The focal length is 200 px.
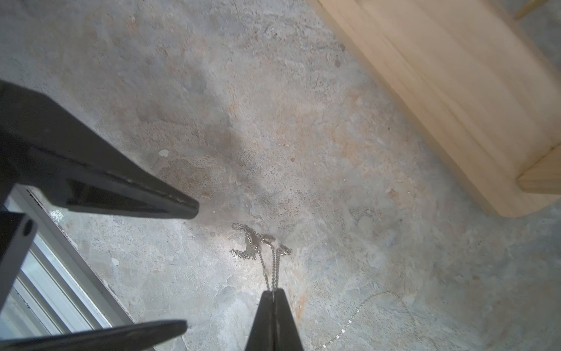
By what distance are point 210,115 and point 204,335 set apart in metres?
0.19

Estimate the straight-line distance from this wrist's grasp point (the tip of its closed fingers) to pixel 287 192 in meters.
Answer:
0.09

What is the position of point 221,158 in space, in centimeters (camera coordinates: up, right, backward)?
(2.3, -4.6, -18.1)

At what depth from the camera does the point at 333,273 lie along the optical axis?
0.18m

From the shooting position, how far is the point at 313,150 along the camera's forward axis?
0.17 m

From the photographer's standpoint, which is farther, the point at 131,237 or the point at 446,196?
the point at 131,237

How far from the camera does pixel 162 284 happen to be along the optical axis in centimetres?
19.1

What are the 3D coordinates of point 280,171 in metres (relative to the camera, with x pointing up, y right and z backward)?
(0.012, 0.008, -0.176)

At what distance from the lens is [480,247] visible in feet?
0.54

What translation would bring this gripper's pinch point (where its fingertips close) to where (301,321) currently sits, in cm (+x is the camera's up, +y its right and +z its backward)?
(-6.5, 2.7, -8.5)

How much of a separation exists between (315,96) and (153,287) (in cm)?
22.6

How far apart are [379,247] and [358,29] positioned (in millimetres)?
168

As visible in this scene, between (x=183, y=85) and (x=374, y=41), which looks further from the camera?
(x=183, y=85)

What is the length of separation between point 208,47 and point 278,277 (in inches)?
8.05

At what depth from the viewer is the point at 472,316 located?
168 millimetres

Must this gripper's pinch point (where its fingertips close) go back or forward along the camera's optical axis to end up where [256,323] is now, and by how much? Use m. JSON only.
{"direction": "back", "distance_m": 0.023}

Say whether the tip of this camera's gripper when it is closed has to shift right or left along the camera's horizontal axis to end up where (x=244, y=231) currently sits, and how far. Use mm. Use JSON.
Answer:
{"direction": "left", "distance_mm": 26}

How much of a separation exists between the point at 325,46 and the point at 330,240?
0.16 metres

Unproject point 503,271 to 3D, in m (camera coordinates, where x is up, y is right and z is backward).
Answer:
(-0.066, 0.194, -0.164)

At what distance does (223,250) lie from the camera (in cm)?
18.4

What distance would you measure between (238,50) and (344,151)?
0.13m

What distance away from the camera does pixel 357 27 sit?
0.15 metres

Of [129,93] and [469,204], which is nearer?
[469,204]

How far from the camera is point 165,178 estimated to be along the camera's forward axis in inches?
7.34

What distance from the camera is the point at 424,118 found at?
154mm
